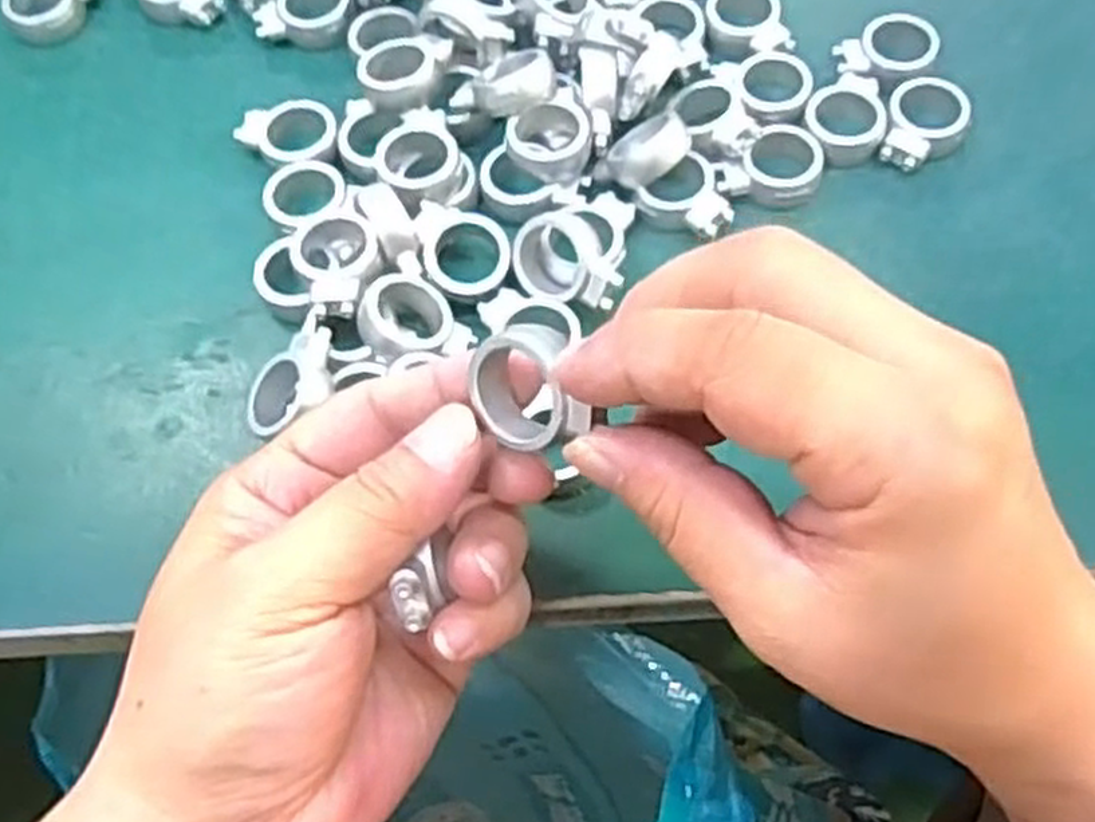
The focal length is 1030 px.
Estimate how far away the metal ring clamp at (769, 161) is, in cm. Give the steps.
Endpoints: (725, 166), (826, 166)
Actual size ≈ 3.2 cm
Apparent size = 826 - 725 = 101 px
Depth = focal length × actual size / apparent size = 1030 × 3.2 / 101 = 32.6 cm
